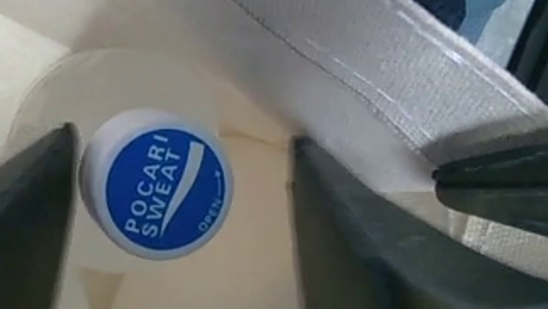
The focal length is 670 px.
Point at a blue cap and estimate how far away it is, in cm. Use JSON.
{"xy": [155, 175], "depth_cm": 13.2}
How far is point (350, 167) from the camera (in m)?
0.147
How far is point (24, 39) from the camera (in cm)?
32.4
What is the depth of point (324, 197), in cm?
10.6
